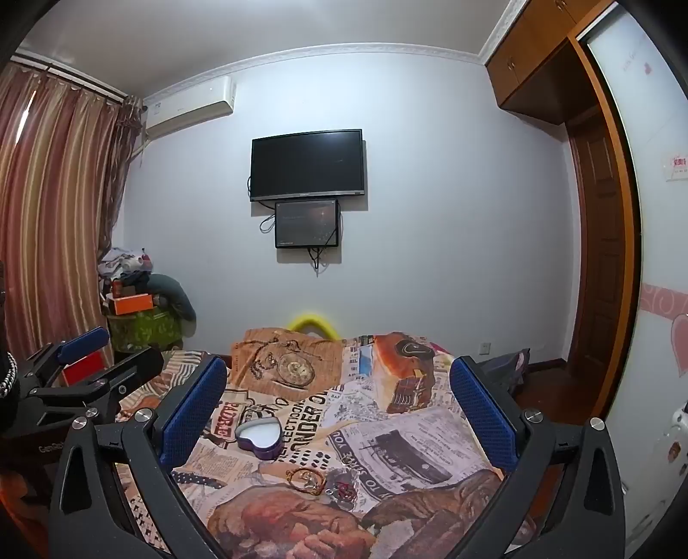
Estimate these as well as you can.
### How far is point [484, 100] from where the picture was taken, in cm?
Looks like 138.0 cm.

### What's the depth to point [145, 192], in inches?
It's roughly 67.9 in from the lens.

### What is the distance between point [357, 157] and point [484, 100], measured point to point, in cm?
roughly 113.7 cm

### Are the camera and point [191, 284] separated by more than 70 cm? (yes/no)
Yes

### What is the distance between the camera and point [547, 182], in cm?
141.4 cm.

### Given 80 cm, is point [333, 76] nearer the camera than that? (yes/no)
No

